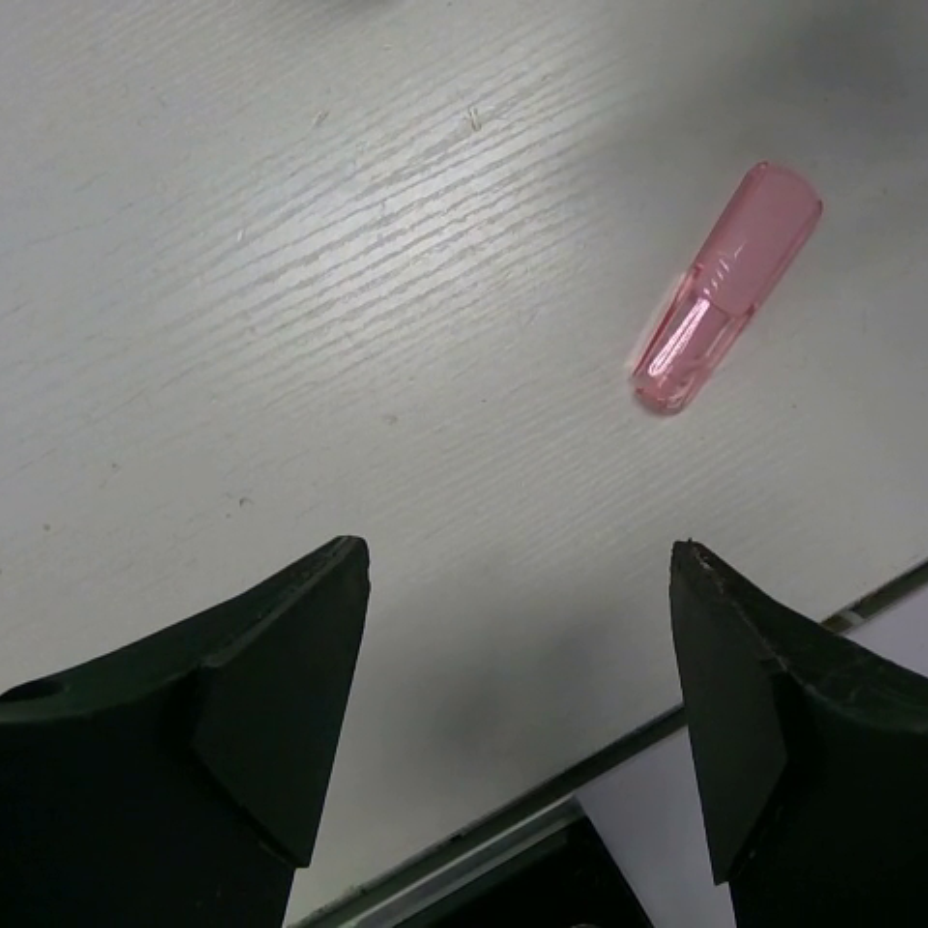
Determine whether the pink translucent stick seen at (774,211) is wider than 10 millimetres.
yes
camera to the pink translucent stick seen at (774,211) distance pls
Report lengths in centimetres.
24
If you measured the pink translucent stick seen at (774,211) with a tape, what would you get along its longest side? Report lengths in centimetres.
9
